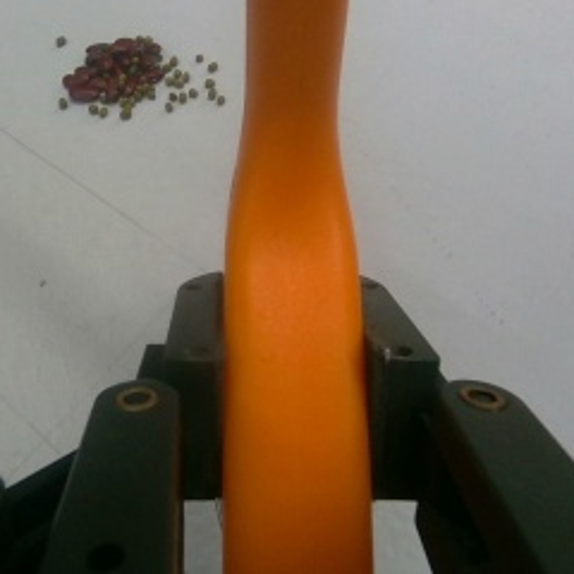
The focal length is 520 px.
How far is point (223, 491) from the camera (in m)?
0.078
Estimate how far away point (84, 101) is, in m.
0.273
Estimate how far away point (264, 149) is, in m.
0.095
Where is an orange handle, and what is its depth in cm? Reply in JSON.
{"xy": [297, 441], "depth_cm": 7.6}
